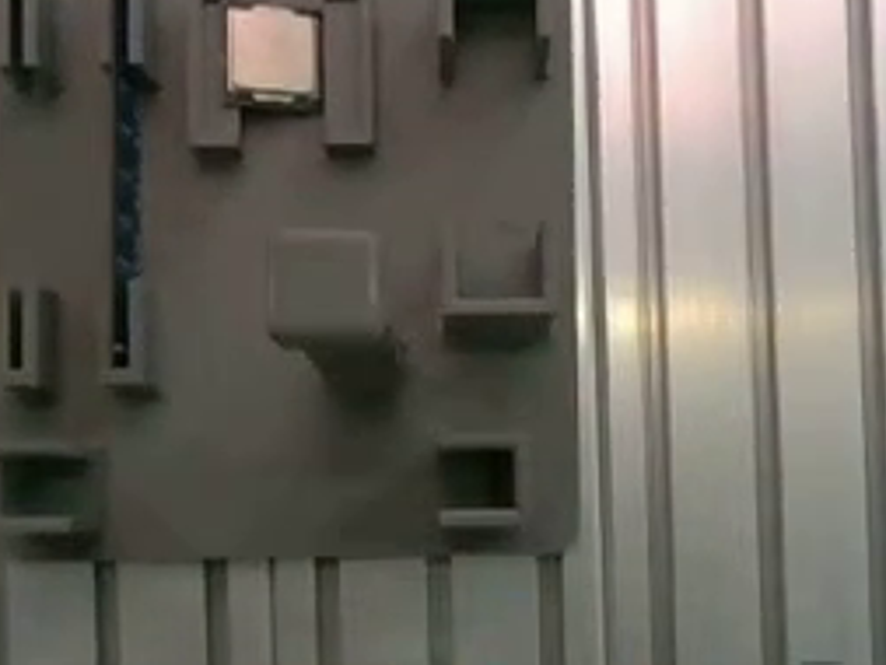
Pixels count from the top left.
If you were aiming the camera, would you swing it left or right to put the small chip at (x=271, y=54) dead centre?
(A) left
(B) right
A
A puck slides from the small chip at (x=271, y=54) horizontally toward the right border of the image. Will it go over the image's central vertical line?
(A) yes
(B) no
A
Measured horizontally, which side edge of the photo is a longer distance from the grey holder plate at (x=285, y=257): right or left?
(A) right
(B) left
A
